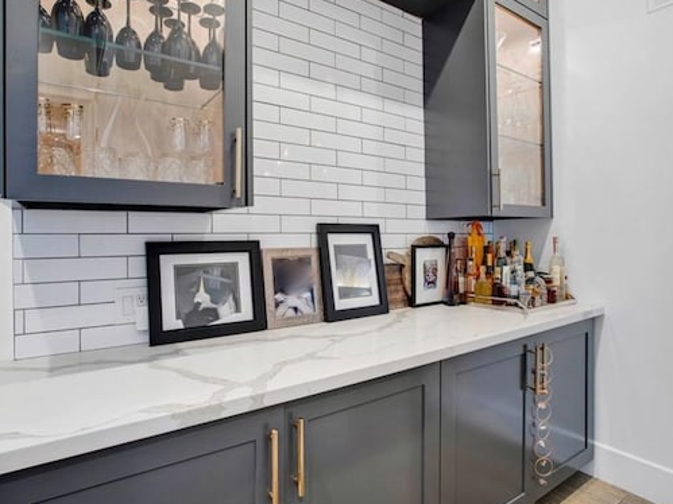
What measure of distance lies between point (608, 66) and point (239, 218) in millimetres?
1915

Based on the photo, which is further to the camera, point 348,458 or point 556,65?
point 556,65

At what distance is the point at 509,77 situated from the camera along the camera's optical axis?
2.09 meters

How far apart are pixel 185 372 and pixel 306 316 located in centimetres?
68

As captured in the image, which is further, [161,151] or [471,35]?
[471,35]

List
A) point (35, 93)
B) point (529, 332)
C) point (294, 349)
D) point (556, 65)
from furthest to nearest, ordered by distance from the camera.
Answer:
point (556, 65)
point (529, 332)
point (294, 349)
point (35, 93)

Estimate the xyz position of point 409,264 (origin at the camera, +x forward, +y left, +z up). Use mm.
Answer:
(2091, -350, -60)

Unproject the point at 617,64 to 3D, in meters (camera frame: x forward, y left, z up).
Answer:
(2.06, -1.33, 0.90)

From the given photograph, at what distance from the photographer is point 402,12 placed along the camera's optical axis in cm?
212

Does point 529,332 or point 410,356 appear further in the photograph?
point 529,332

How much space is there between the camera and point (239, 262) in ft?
5.08

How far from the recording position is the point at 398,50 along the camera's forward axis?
2101 mm

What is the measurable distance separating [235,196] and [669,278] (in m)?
1.91

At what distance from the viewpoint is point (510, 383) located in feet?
5.44

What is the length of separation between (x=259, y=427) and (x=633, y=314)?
1887mm

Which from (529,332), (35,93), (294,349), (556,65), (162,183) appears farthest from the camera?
(556,65)

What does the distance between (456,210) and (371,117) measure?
1.99 ft

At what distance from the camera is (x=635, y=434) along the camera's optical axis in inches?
80.8

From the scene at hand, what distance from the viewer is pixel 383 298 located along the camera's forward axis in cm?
193

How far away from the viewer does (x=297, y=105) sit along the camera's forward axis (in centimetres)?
174

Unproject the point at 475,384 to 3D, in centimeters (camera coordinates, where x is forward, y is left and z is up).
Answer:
(150, -48, -46)

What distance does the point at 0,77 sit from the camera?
0.88 meters

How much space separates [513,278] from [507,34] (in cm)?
118
